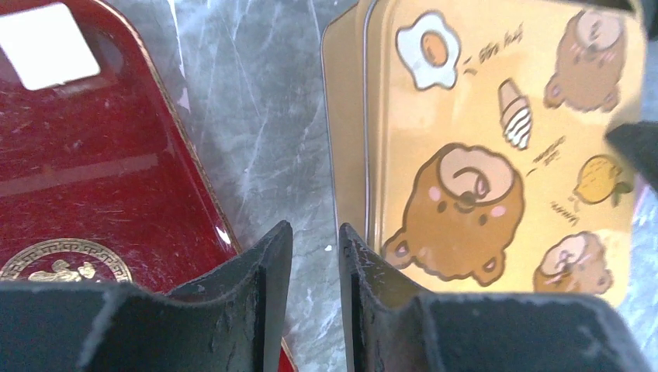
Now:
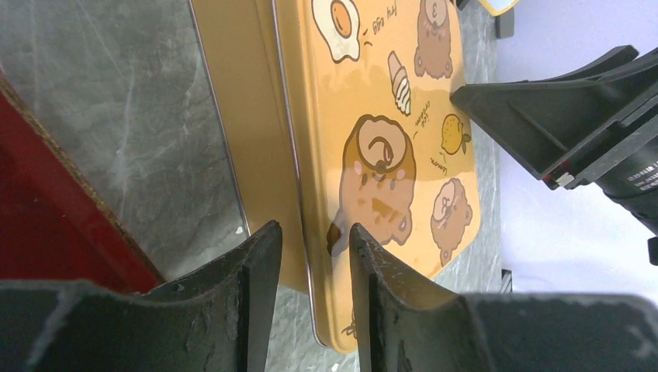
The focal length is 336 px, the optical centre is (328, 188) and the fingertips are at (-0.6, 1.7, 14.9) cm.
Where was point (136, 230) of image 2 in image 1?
[247, 229]
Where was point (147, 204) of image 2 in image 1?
[258, 212]
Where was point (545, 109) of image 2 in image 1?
out of view
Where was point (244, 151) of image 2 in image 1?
[342, 180]
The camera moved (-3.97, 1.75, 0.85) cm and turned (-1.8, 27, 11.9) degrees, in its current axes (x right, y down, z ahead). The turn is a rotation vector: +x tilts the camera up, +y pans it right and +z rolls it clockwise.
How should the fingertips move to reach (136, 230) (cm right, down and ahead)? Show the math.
Same point in image 1: (247, 229)
Lens distortion: small
Without the rotation = (247, 229) rotated by (1.8, -27, -11.9) degrees = (57, 267)
Shift in x = 57 − 136 = -79 px
Pixels from centre = 57 − 328 = -271 px
Depth = (focal length × move right − pixels from centre × move ahead) ÷ shift = (336 × (-3.97) − (-271) × 0.85) ÷ (-79) = (-1333.92 − (-230.35)) ÷ (-79) = -1103.57 ÷ (-79) = 14.0 cm
Right of the camera = (x − centre x) × depth ÷ focal length = (136 − 328) × 14.0 ÷ 336 = -8.0 cm
Down from the camera = (y − centre y) × depth ÷ focal length = (230 − 188) × 14.0 ÷ 336 = 1.8 cm
From the fingertips = (right, down, depth) − fingertips = (-8.0, 1.8, 14.0) − (-0.6, 1.7, 14.9) = (-7.4, 0.1, -0.9) cm
Between the fingers? no
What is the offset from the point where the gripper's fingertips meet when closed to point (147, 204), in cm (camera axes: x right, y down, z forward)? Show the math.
Same point in image 1: (258, 212)
Lens distortion: small
Without the rotation = (258, 212) rotated by (1.8, -27, -11.9) degrees = (68, 243)
Shift in x = 68 − 147 = -79 px
Pixels from centre = 68 − 328 = -260 px
Depth = (focal length × move right − pixels from centre × move ahead) ÷ shift = (336 × (-3.97) − (-260) × 0.85) ÷ (-79) = (-1333.92 − (-221)) ÷ (-79) = -1112.92 ÷ (-79) = 14.1 cm
Right of the camera = (x − centre x) × depth ÷ focal length = (147 − 328) × 14.1 ÷ 336 = -7.6 cm
Down from the camera = (y − centre y) × depth ÷ focal length = (204 − 188) × 14.1 ÷ 336 = 0.7 cm
From the fingertips = (right, down, depth) − fingertips = (-7.6, 0.7, 14.1) − (-0.6, 1.7, 14.9) = (-7.0, -1.0, -0.8) cm
Between the fingers? no
